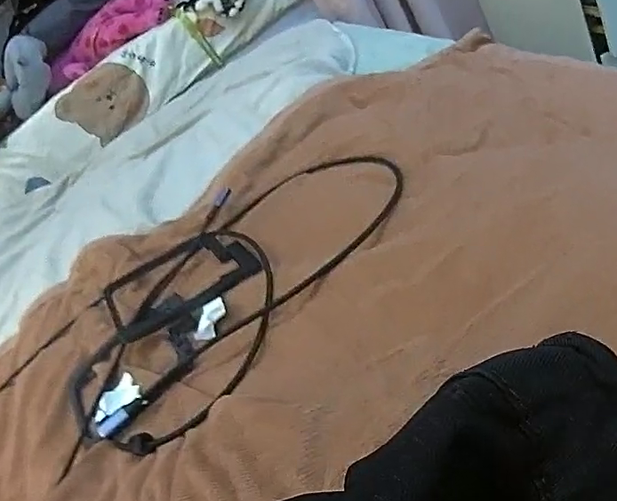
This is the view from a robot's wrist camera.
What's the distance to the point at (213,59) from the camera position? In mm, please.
approximately 1137 mm
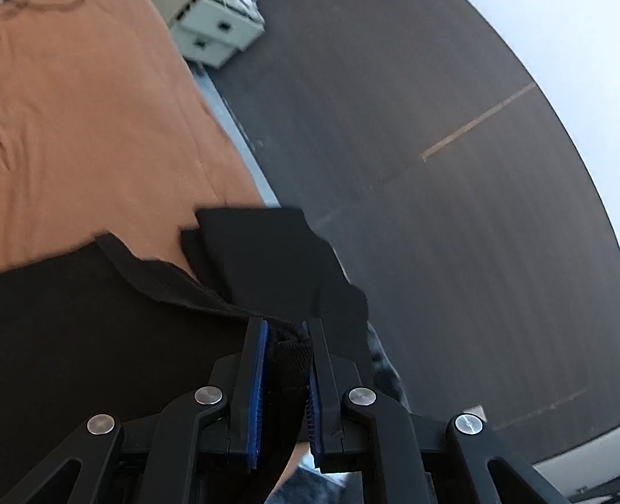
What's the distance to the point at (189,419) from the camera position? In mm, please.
approximately 67 mm
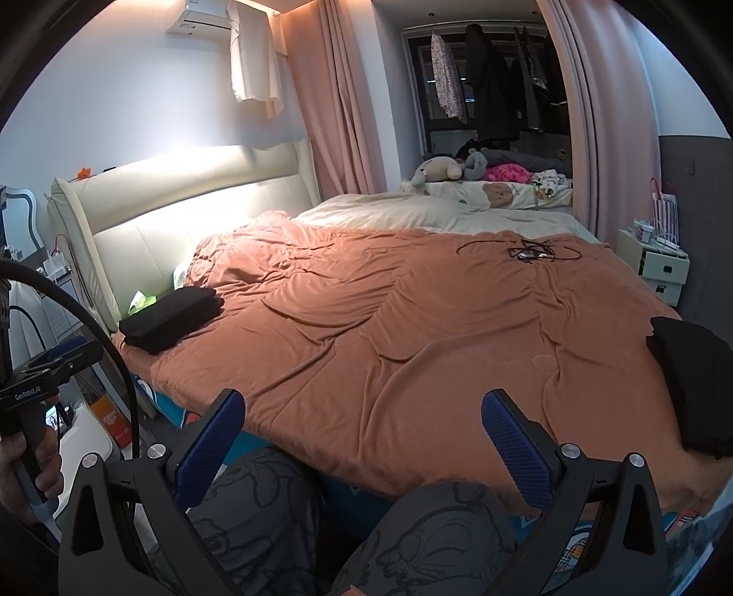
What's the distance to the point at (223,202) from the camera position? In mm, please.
approximately 1155 mm
